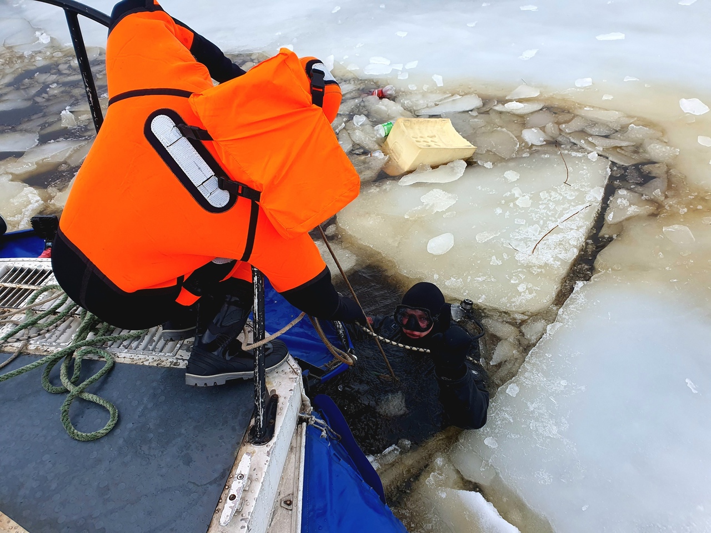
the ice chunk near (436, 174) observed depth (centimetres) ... 283.1
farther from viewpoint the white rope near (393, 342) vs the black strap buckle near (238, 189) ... white rope
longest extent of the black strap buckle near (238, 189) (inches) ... 3.9
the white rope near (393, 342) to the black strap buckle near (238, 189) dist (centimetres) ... 99.0
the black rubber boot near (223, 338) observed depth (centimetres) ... 143.3
